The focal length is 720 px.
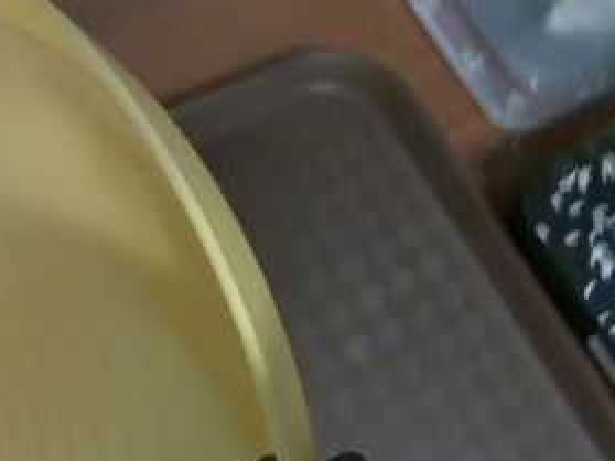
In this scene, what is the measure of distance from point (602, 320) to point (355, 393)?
0.130 meters

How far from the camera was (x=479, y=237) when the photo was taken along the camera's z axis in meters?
0.351

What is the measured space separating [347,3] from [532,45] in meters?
0.103

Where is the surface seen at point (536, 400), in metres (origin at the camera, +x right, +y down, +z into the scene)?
(0.107, 0.079, 0.335)

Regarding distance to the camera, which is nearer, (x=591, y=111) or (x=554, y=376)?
(x=554, y=376)

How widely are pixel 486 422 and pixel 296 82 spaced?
190mm

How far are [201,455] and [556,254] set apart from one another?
0.927ft

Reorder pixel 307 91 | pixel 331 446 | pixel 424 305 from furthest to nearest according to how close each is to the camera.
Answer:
pixel 307 91, pixel 424 305, pixel 331 446

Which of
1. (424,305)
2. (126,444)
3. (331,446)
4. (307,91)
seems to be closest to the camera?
(126,444)

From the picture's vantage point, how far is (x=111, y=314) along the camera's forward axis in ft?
0.414

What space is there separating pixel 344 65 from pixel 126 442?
0.922 ft

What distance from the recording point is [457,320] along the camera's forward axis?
1.123 feet

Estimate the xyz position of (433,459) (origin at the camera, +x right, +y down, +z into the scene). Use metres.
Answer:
(0.056, 0.103, 0.320)

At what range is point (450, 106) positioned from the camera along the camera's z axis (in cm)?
38.2

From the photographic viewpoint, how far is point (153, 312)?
12.0 cm

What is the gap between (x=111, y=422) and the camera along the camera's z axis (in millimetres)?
128

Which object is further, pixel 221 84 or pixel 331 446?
pixel 221 84

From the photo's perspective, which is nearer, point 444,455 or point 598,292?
point 444,455

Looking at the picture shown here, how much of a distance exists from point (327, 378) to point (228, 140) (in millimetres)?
126

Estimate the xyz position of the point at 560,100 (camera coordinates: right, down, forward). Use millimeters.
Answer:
(136, -70, 387)

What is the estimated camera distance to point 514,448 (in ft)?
1.070

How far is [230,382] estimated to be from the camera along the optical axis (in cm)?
11.1

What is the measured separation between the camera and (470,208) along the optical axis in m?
0.353
